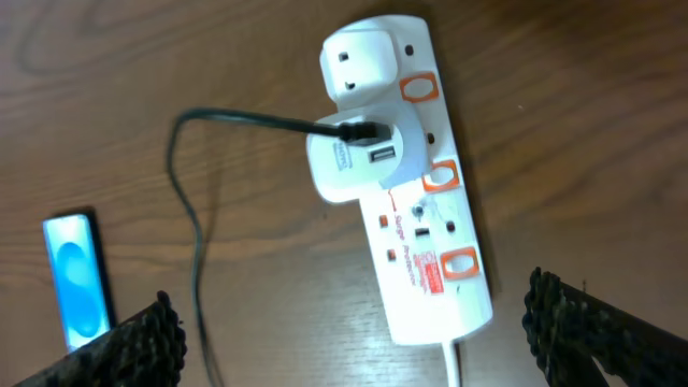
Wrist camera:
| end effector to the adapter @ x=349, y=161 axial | 110 millimeters |
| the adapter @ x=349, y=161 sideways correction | 4 millimeters to the right |
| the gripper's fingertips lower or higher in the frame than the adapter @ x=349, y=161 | lower |
